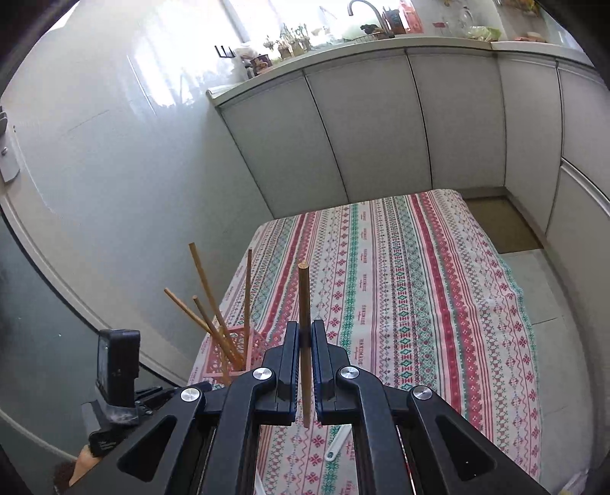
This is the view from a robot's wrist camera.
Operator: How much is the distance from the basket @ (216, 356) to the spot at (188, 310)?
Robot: 8.0cm
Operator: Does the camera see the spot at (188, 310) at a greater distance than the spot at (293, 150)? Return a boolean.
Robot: false
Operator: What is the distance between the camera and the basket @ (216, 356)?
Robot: 31.0cm
